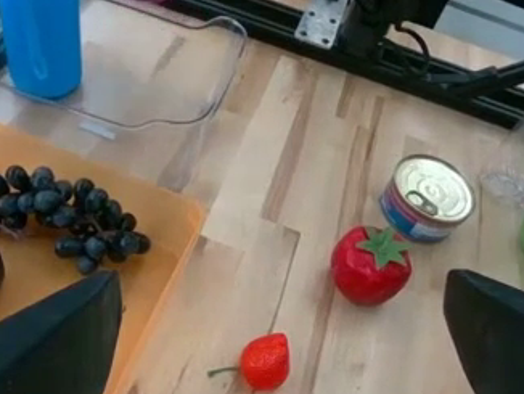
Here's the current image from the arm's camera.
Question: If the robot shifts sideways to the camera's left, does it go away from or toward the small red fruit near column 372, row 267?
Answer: away from

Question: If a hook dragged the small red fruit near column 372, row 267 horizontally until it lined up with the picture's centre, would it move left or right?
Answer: left

